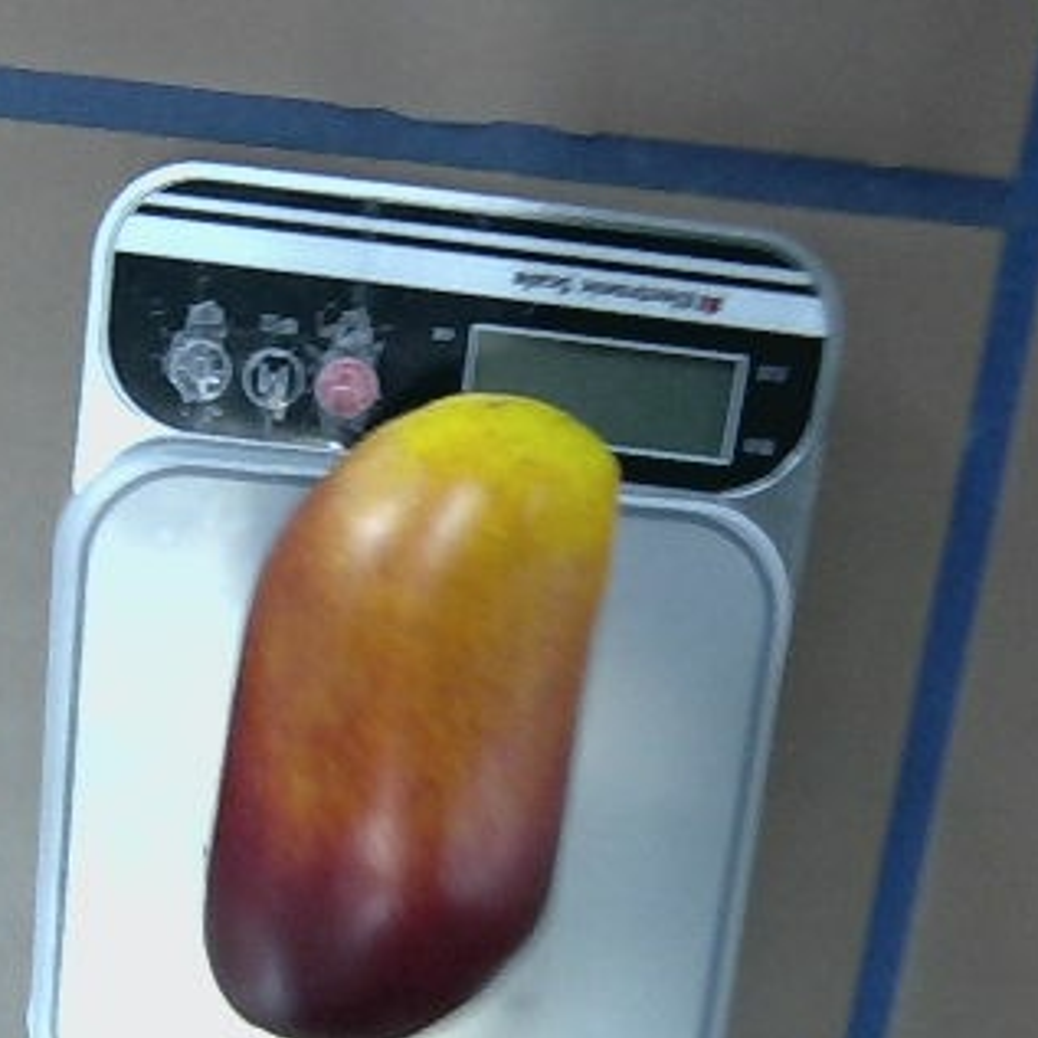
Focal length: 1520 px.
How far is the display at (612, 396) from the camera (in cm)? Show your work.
Real size ≈ 5.5 cm
Opposite edges: (463, 379), (739, 412)
Size in the image = √((739 - 463)² + (412 - 379)²) = 278 px
Distance = focal length × real size / size in the image = 1520 × 5.5 / 278 = 30.1 cm
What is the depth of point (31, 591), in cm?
32.3
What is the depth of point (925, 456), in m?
0.322
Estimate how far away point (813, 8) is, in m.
0.304
